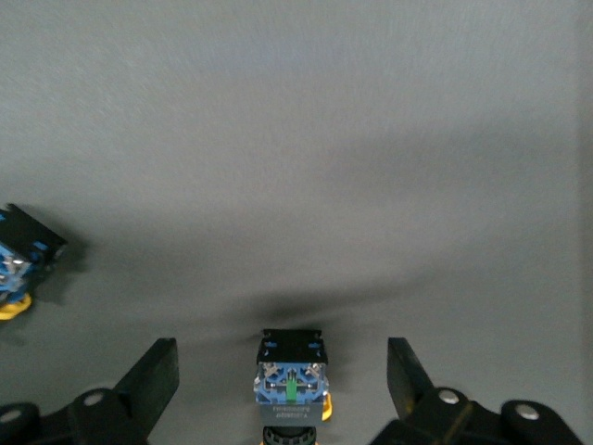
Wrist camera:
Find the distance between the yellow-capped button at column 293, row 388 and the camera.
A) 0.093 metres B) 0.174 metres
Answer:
B
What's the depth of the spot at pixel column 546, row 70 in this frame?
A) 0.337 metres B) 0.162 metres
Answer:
B
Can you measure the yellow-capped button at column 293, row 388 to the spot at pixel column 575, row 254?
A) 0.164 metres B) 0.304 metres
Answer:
A
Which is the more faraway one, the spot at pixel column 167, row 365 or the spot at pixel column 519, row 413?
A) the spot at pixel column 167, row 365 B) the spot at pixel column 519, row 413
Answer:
A
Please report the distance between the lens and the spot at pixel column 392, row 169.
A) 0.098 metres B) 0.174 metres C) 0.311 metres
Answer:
B
